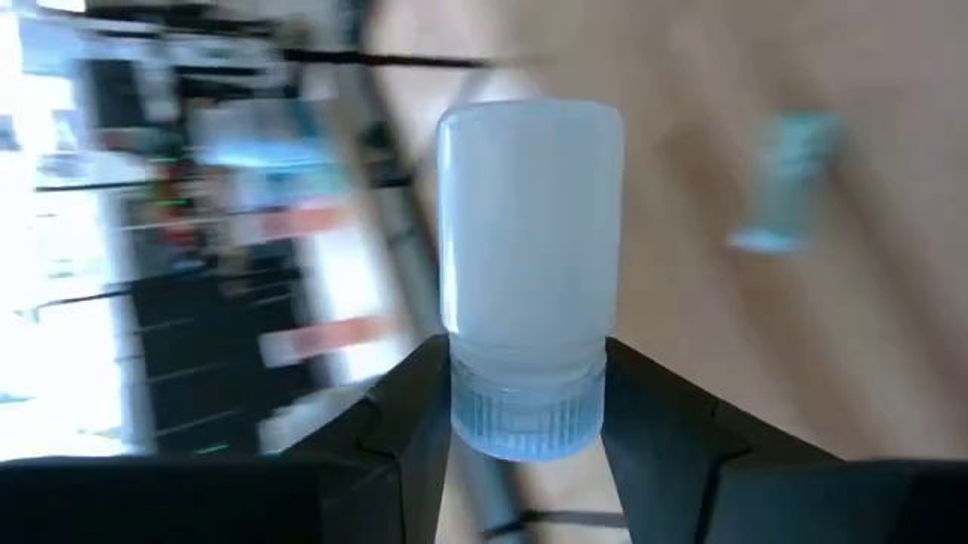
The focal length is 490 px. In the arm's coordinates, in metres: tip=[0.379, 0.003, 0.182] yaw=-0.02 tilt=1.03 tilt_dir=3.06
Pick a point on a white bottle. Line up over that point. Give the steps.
White bottle: at (528, 272)
Spot straight below the gripper: (899, 253)
Gap right in the image ≈ 0.012 m (measured parallel to the ground, though from here the point appears left of the landing spot)
Gap up in the image ≈ 0.024 m (measured parallel to the ground, though from here the point appears below the landing spot)
Image right, in the arm's axes = (cos(yaw), sin(yaw)) = (cos(-0.02), sin(-0.02)) = (1.000, -0.020)
Image up, in the arm's axes = (-sin(yaw), cos(yaw)) = (0.020, 1.000)
Move = gap right × image right + gap up × image up = 0.012 × (1.000, -0.020) + 0.024 × (0.020, 1.000) = (0.012, 0.024) m
New position = tip + move = (0.379, 0.003) + (0.012, 0.024) = (0.391, 0.027) m
Length of the move = √(0.012² + 0.024²) = 0.027 m
Lined up before the move (within 0.02 m)? 0.027 ≥ 0.02, so no
